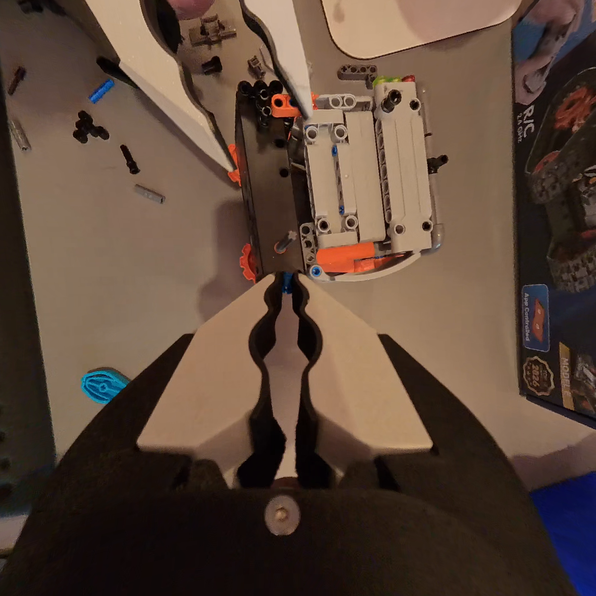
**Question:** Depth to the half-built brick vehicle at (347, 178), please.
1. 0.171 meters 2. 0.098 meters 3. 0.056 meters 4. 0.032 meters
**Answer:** 1. 0.171 meters

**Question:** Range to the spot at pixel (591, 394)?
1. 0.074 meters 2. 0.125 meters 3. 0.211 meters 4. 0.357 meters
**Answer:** 3. 0.211 meters

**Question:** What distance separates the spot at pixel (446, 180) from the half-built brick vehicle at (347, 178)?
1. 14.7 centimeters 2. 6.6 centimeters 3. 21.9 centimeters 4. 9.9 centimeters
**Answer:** 1. 14.7 centimeters

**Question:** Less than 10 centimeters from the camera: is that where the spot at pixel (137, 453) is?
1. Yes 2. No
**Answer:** 1. Yes

